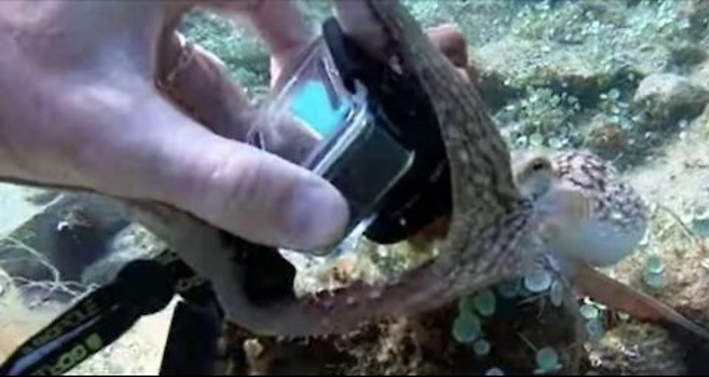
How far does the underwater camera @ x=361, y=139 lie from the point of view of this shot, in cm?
58.3 cm or so.

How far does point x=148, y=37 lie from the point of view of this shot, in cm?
61.4 cm or so.

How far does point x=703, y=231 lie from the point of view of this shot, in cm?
86.9 cm or so.

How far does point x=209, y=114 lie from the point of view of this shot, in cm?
64.8 cm or so.

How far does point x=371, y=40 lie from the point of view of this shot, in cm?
57.1 cm or so.

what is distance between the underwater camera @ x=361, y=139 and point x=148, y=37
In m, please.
Somewhere around 0.085 m.

